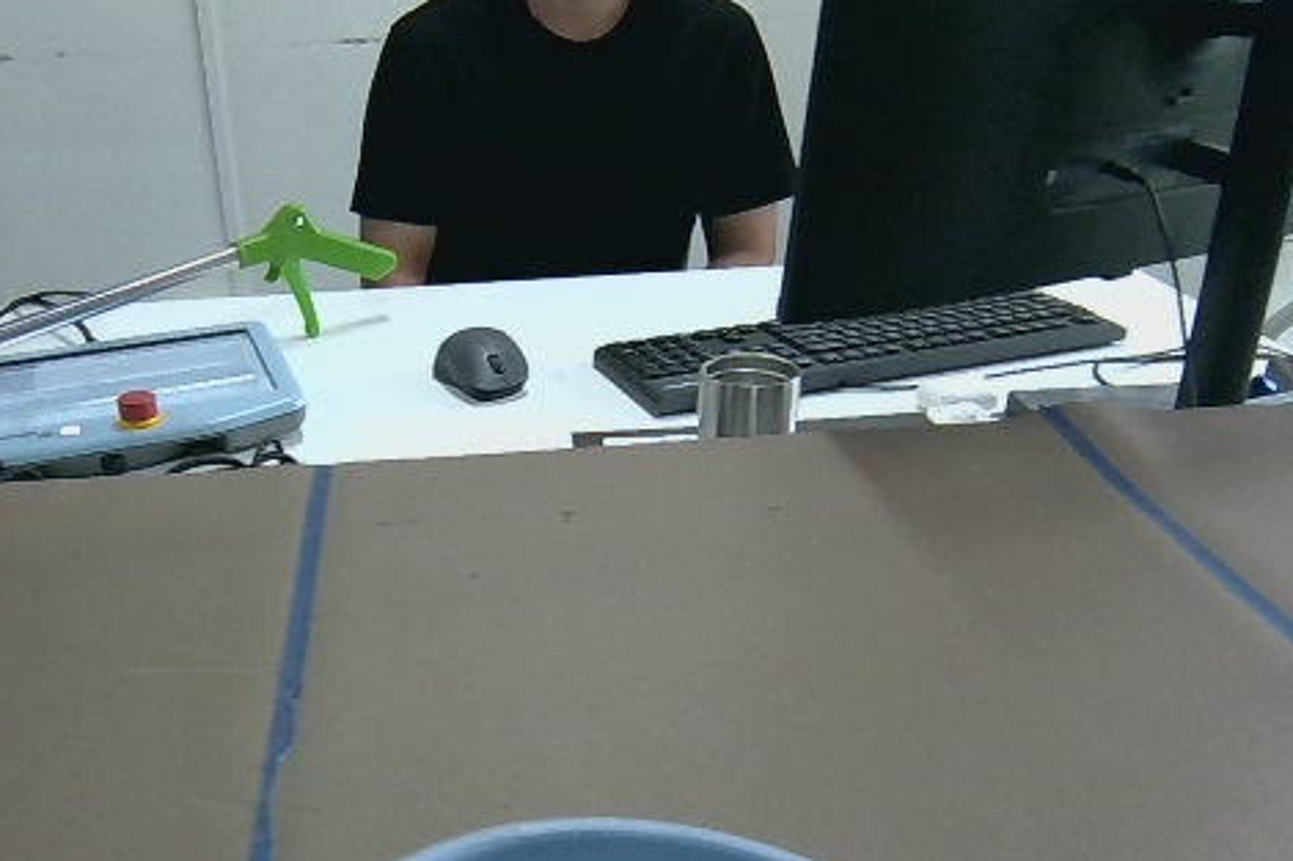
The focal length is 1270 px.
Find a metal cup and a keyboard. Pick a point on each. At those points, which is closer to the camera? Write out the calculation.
Metal cup: pixel (749, 394), depth: about 71.8 cm
Keyboard: pixel (862, 350), depth: about 104.5 cm
Depths: 71.8 < 104.5
Answer: metal cup
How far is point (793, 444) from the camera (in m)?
0.68
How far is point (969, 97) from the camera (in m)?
0.70
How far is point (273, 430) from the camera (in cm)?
95.8
